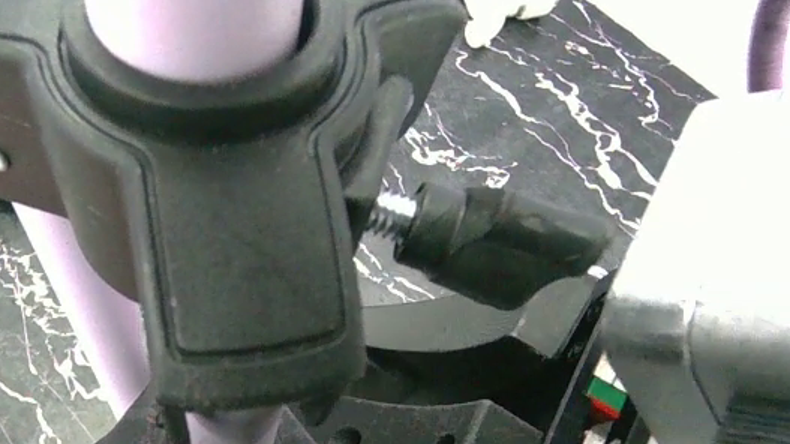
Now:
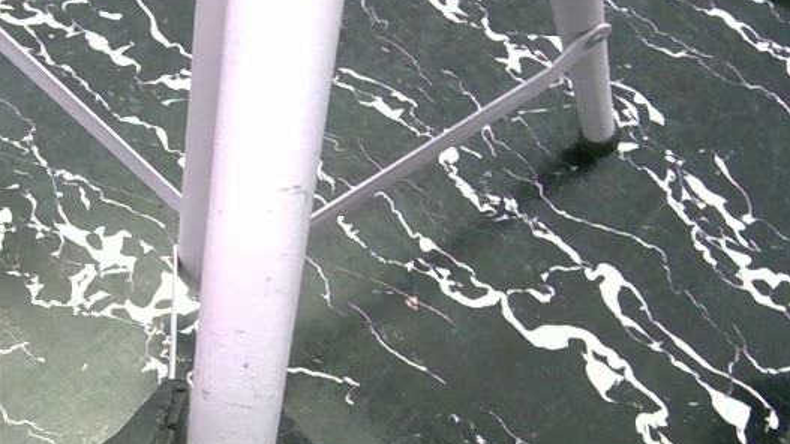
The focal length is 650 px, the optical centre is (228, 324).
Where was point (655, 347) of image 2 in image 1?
out of view
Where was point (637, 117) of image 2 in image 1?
hidden
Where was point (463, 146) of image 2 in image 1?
hidden
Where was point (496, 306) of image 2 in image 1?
out of view
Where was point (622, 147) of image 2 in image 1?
hidden
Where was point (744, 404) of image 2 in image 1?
out of view
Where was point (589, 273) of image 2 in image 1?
out of view
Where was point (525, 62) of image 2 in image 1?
hidden
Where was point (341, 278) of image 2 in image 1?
out of view
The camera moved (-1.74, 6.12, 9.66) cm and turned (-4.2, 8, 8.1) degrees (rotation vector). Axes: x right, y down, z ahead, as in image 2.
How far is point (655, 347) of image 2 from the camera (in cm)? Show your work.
Match in image 1: out of view, so can't triangulate
Depth ≈ 29.9 cm
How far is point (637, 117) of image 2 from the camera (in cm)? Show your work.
Match in image 1: hidden, so can't triangulate
Depth ≈ 35.3 cm
